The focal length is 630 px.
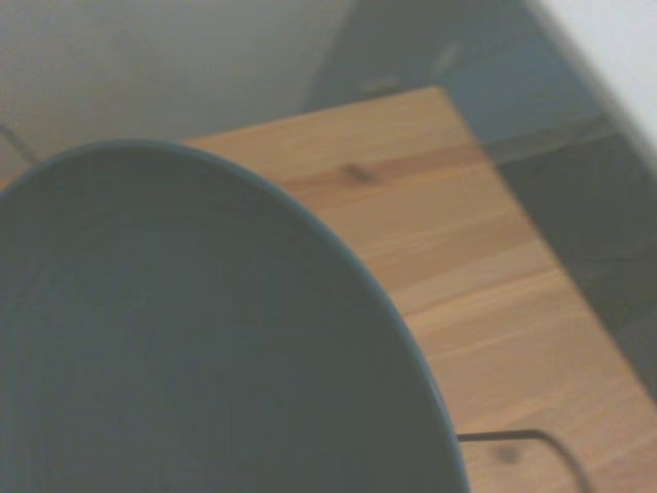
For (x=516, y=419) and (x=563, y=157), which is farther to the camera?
(x=563, y=157)

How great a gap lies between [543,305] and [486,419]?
104 mm

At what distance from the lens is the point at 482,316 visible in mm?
463

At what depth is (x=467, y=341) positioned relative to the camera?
45.2 cm

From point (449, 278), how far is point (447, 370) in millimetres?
70

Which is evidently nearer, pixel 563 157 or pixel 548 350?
pixel 548 350

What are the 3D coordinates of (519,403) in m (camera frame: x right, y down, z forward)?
(0.133, 0.106, 0.438)

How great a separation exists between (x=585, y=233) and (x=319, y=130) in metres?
0.883

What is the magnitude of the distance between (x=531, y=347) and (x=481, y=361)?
0.041 metres

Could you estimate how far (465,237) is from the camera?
49.1 centimetres

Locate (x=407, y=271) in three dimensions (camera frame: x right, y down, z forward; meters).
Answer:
(0.059, 0.016, 0.467)

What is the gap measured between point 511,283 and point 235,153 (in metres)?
0.232

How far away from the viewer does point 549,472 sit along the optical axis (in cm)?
42.1

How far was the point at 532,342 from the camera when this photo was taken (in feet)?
1.515

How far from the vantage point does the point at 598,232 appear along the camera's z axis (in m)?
1.229

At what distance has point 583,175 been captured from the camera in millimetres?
1285

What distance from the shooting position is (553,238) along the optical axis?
4.002ft

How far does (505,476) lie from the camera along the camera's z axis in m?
0.414

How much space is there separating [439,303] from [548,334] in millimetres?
84

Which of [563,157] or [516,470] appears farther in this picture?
[563,157]

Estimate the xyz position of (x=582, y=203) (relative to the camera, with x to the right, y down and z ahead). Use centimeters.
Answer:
(50.5, -9.1, 125.6)
